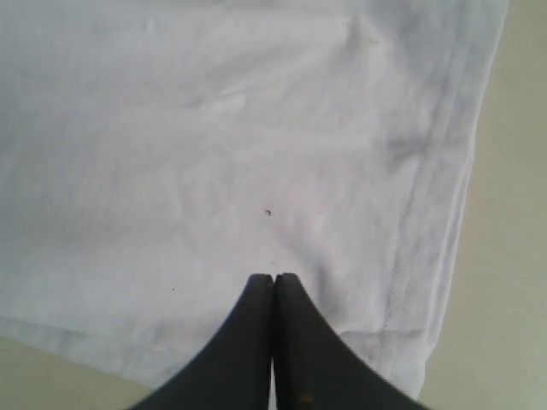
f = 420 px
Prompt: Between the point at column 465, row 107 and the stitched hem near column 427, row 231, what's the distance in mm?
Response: 68

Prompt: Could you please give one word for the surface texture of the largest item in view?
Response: Wrinkled

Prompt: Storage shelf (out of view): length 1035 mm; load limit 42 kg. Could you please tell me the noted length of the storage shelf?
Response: 1035 mm

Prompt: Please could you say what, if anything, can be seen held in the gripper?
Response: Nothing visible

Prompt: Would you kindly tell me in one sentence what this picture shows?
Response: A creased white cloth lies on a plain beige surface, with dark gripper fingers reaching in from the bottom edge.

